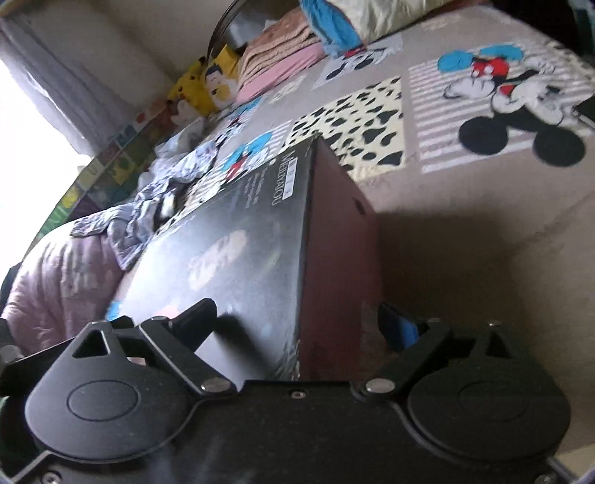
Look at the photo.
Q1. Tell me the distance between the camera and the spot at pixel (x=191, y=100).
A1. 155 centimetres.

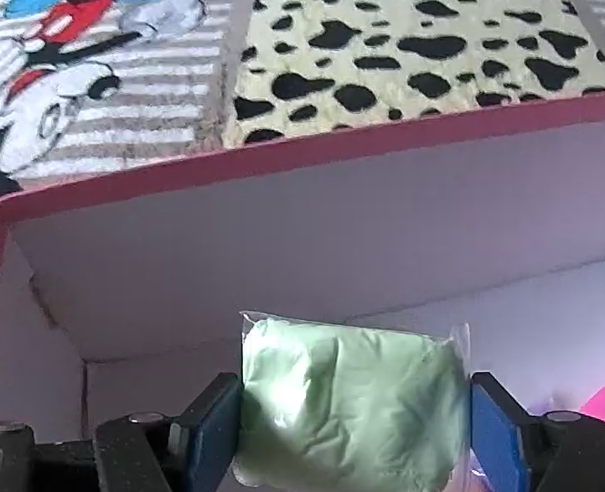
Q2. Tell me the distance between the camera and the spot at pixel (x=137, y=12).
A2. 47 centimetres.

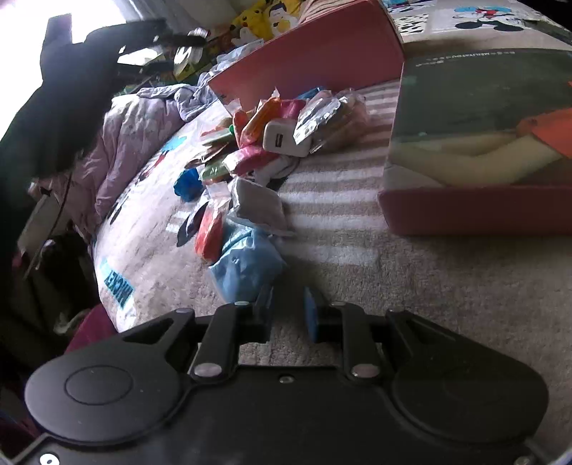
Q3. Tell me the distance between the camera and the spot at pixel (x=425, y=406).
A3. 4 centimetres.

